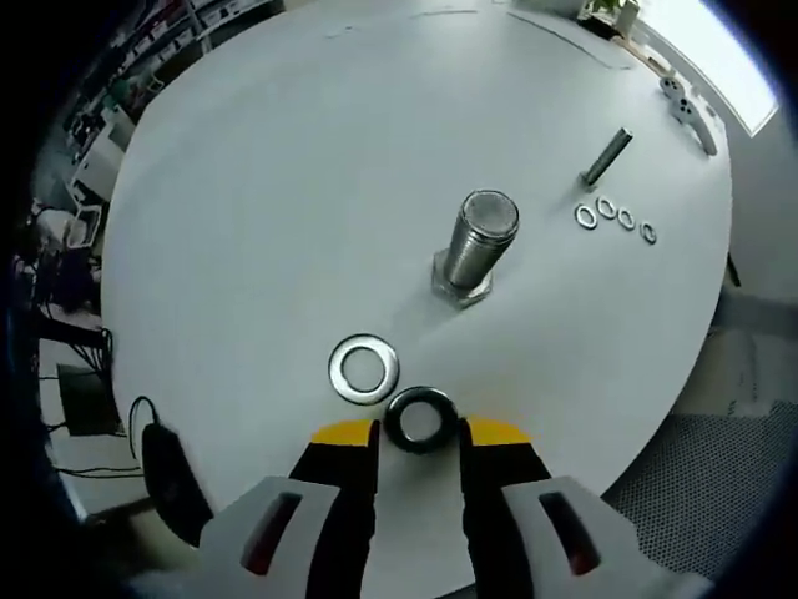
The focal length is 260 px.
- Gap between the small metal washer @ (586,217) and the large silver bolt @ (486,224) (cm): 8.1
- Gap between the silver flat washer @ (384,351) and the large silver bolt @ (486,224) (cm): 3.5
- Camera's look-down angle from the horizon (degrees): 77
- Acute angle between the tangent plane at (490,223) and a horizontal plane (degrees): 3
